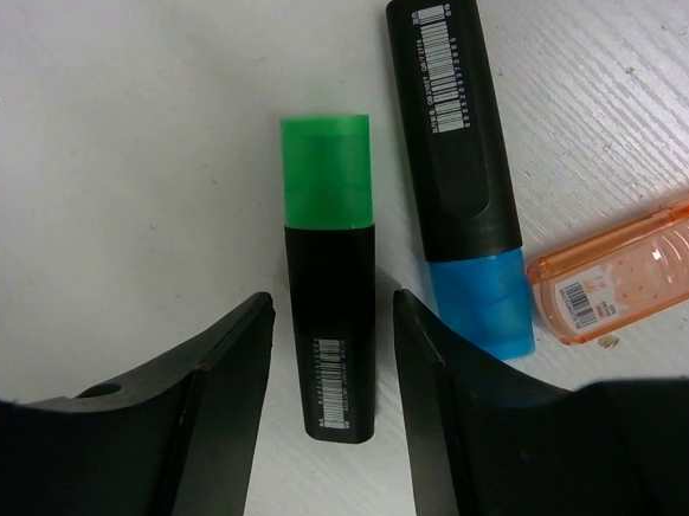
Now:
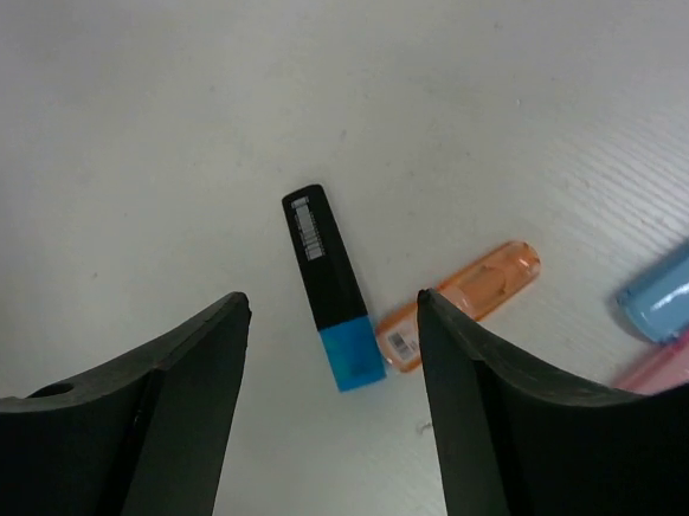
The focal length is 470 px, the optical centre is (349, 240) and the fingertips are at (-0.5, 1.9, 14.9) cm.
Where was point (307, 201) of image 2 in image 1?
[446, 15]
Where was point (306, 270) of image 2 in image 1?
[422, 150]
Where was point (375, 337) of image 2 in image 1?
[532, 286]
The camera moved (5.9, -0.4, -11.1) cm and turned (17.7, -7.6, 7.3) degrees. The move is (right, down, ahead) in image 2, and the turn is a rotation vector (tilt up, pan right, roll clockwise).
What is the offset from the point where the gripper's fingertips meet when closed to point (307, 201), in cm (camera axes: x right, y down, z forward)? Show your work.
Same point in image 1: (446, 15)
Lens distortion: small
With the camera's turn undone = (446, 15) rotated by (-17.7, 7.6, -7.3) degrees = (482, 157)
Parallax in x = 482 − 307 = 175 px
Pixels from centre = 482 − 349 = 133 px
Depth = (focal length × move right − pixels from centre × move ahead) / parallax = (470 × 5.9 − 133 × (-11.1)) / 175 = (2773 − (-1476.3)) / 175 = 4249.3 / 175 = 24.3 cm
Right of the camera = (x − centre x) × depth / focal length = (307 − 349) × 24.3 / 470 = -2.2 cm
Down from the camera = (y − centre y) × depth / focal length = (201 − 240) × 24.3 / 470 = -2.0 cm
From the fingertips = (right, down, depth) − fingertips = (-2.2, -2.0, 24.3) − (-0.5, 1.9, 14.9) = (-1.7, -3.9, 9.4) cm
Between the fingers? no
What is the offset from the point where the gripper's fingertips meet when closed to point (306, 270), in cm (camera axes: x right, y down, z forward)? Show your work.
Same point in image 1: (422, 150)
Lens distortion: small
With the camera's turn undone = (422, 150) rotated by (-17.7, 7.6, -7.3) degrees = (483, 283)
Parallax in x = 483 − 306 = 177 px
Pixels from centre = 483 − 349 = 134 px
Depth = (focal length × move right − pixels from centre × move ahead) / parallax = (470 × 5.9 − 134 × (-11.1)) / 177 = (2773 − (-1487.4)) / 177 = 4260.4 / 177 = 24.1 cm
Right of the camera = (x − centre x) × depth / focal length = (306 − 349) × 24.1 / 470 = -2.2 cm
Down from the camera = (y − centre y) × depth / focal length = (270 − 240) × 24.1 / 470 = 1.5 cm
From the fingertips = (right, down, depth) − fingertips = (-2.2, 1.5, 24.1) − (-0.5, 1.9, 14.9) = (-1.7, -0.4, 9.2) cm
Between the fingers? no
